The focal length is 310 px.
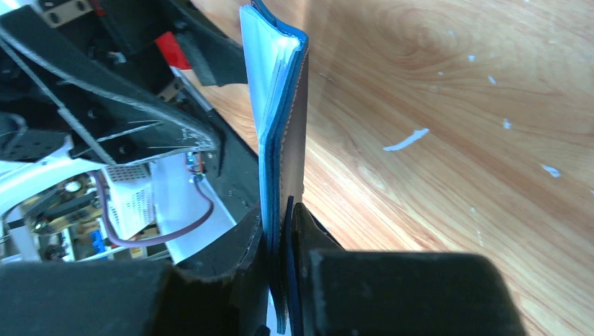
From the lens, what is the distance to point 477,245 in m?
0.17

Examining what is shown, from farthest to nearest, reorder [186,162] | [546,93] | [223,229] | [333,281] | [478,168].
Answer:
[186,162]
[223,229]
[478,168]
[546,93]
[333,281]

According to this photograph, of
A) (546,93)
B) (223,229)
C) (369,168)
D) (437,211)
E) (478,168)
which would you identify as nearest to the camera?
(546,93)

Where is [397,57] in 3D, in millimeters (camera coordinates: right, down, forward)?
(58, -63, 176)

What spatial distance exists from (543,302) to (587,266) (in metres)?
0.03

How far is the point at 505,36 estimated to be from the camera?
5.23 inches

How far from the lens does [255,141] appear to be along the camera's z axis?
1.094ft

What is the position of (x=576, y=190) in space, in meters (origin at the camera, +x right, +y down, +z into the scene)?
(0.115, 0.009, 0.126)

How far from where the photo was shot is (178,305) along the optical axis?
4.3 cm

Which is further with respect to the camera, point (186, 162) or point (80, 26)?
point (186, 162)

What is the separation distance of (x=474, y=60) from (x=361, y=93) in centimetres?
7.2

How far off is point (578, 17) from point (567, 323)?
0.13 metres

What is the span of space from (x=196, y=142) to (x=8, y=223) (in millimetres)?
759

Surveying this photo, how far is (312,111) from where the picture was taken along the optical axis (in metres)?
0.24

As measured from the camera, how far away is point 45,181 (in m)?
0.38

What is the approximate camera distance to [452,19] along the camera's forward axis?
14.8cm

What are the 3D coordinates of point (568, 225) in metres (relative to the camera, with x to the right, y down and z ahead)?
(0.116, 0.025, 0.131)

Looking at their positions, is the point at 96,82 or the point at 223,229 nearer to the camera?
the point at 96,82

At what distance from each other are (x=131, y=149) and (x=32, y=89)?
11.7 centimetres

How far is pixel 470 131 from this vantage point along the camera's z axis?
0.15 meters

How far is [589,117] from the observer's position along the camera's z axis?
118 millimetres

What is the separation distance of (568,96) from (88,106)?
24.6 cm

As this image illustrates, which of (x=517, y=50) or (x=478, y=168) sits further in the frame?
(x=478, y=168)
